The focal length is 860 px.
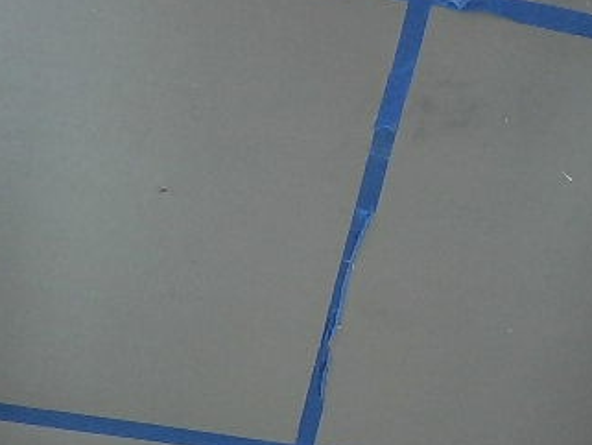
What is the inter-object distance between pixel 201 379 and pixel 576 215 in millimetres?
195

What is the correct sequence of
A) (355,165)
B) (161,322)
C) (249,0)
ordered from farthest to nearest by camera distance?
(161,322)
(355,165)
(249,0)

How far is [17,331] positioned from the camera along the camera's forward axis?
0.41 m

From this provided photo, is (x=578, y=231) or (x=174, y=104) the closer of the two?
(x=174, y=104)

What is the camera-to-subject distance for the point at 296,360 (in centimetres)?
42.0

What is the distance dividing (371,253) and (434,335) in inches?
2.14

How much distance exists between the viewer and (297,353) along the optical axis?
41.9cm

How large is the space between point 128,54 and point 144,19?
0.054 feet

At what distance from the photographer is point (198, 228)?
15.39 inches

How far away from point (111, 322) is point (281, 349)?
82mm

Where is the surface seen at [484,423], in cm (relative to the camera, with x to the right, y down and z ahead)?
(9.6, 10.2, 43.9)

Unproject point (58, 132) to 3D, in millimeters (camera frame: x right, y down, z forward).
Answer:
(-103, -39, 371)

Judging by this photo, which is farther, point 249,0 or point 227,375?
point 227,375

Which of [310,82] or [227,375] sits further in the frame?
[227,375]

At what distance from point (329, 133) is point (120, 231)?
104 mm

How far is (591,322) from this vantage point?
419mm

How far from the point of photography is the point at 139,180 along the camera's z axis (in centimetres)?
38.1

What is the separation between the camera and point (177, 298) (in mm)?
404

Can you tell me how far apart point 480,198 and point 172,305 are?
0.15 meters

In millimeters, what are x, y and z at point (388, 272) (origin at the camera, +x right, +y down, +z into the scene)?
(43, 23, 404)

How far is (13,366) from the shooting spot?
414 mm

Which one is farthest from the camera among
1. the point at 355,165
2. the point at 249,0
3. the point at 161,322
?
the point at 161,322

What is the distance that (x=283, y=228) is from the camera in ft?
1.29
